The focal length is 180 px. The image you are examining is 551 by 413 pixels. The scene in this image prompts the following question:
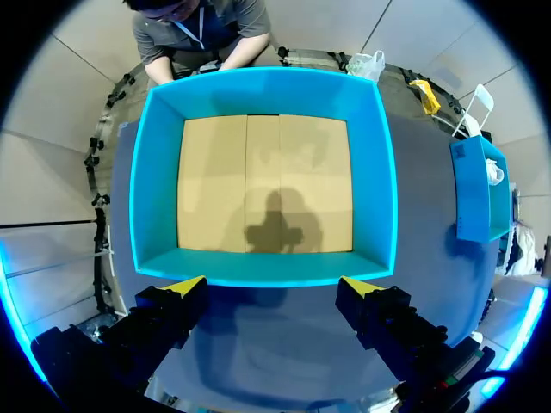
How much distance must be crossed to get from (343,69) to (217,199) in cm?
158.6

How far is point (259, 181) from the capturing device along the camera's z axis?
339 millimetres

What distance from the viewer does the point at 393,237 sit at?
0.20 m

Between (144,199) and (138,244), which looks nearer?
(138,244)

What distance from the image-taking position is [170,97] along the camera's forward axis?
0.24 metres

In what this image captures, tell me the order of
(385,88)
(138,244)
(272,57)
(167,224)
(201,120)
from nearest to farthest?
(138,244), (167,224), (201,120), (272,57), (385,88)

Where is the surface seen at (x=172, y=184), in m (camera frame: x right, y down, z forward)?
(-0.201, -0.052, 0.320)

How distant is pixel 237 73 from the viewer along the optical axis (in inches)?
8.15

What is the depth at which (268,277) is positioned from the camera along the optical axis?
0.712 ft

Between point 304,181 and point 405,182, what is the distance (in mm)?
255

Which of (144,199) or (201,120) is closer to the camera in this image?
(144,199)

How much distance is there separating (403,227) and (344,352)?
1.159 ft

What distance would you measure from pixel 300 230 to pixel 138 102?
1819mm

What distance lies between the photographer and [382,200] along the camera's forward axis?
23.2 centimetres

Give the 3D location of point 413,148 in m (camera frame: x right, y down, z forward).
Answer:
(0.359, -0.160, 0.346)

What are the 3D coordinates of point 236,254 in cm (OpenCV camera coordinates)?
(-6.9, 8.0, 32.4)

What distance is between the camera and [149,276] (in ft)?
1.12

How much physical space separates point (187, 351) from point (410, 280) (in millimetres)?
621

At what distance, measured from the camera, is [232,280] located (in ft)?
0.67

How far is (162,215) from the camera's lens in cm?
28.2

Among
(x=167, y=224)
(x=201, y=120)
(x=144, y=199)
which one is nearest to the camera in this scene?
(x=144, y=199)

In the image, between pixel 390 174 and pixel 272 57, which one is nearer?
pixel 390 174

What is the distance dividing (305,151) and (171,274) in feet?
1.02
